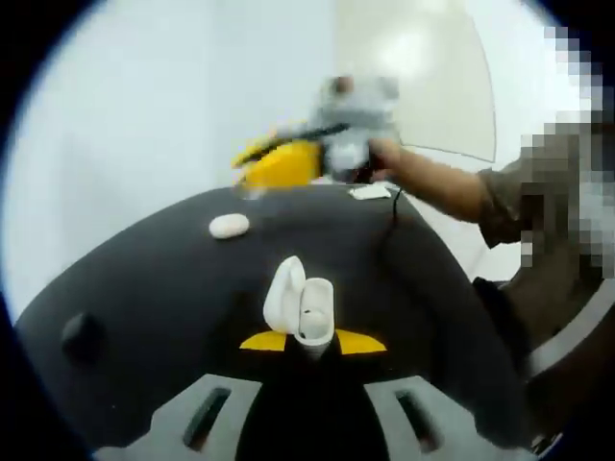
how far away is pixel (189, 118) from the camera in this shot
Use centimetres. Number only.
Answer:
51.9
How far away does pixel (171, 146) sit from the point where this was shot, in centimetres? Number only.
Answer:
48.0
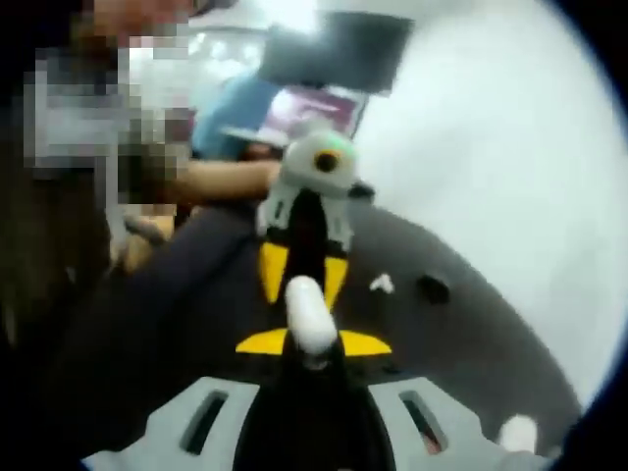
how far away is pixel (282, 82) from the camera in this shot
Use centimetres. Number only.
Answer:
73.1
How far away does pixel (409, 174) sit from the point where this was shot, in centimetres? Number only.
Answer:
101.3
